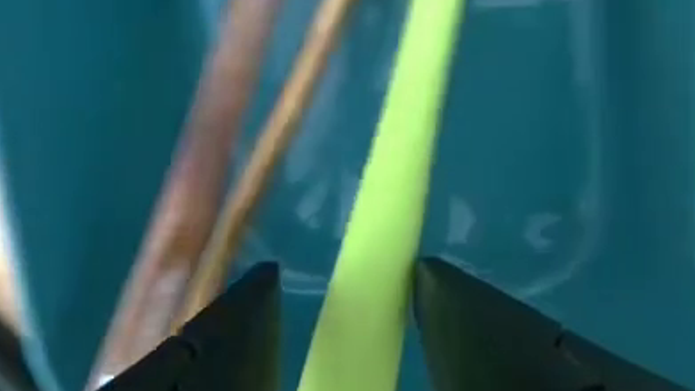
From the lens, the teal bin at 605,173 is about 157 mm away.
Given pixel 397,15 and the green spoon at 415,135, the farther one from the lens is pixel 397,15.
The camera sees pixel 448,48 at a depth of 115 mm.
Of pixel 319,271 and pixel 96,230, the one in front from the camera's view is pixel 96,230.
